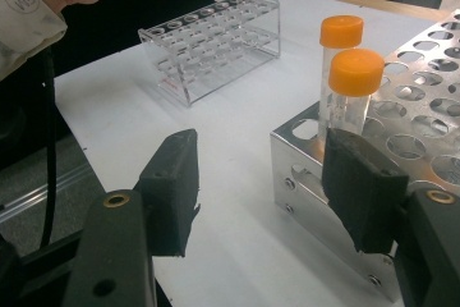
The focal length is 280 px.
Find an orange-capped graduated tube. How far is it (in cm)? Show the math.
Pixel: (357, 68)
Edge pixels: (329, 83), (371, 93)
Size in the image = sqrt((371 - 329)^2 + (93 - 83)^2) = 43 px
Physical size ≈ 1.7 cm
Distance from the camera = focal length * physical size / size in the image = 280 * 1.7 / 43 = 11.1 cm
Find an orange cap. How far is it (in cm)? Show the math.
Pixel: (341, 27)
Edge pixels: (321, 31), (362, 31)
Size in the image = 362 - 321 = 41 px
Physical size ≈ 2.0 cm
Distance from the camera = focal length * physical size / size in the image = 280 * 2.0 / 41 = 13.7 cm
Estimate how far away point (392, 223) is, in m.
0.08
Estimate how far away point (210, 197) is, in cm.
23.2
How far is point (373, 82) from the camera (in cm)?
11.1
